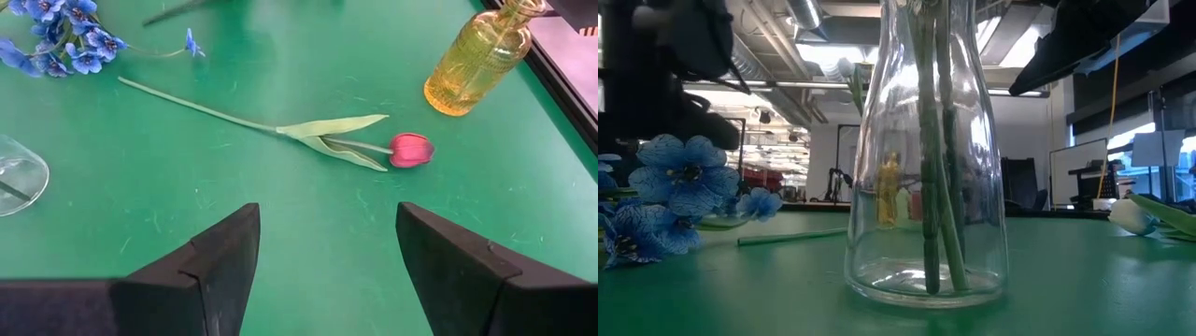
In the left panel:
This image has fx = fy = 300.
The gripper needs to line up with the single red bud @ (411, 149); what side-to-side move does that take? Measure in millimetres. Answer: 101 millimetres to the right
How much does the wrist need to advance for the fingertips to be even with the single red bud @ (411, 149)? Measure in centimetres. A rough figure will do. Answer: 19 centimetres
